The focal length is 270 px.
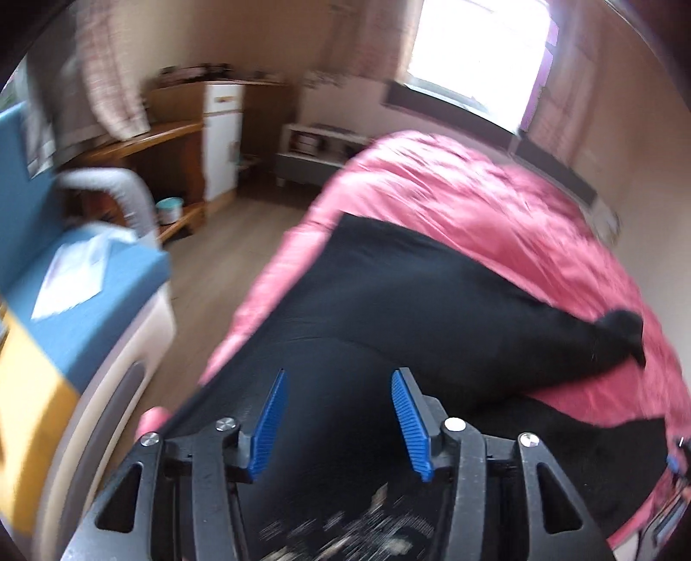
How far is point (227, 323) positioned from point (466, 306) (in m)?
0.760

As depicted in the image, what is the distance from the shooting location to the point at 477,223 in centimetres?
42.9

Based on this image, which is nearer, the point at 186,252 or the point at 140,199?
the point at 140,199

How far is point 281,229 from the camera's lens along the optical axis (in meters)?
1.264

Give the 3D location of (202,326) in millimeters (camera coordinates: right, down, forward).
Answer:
(-447, 81, 786)

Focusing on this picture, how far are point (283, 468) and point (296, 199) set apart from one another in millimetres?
1603

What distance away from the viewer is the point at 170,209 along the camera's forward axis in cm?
87.2

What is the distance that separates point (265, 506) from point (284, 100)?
2.067 m

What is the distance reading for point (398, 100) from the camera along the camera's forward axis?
4.356ft

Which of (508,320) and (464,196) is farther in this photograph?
(464,196)

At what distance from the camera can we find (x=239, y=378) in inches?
6.71

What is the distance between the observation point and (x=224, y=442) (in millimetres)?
67

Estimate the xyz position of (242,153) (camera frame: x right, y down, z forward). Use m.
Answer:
(-0.685, -1.046, 1.586)

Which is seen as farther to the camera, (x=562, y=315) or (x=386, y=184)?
(x=386, y=184)

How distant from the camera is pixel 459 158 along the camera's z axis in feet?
3.339

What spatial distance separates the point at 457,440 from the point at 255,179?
1.933m

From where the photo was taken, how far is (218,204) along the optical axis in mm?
1298

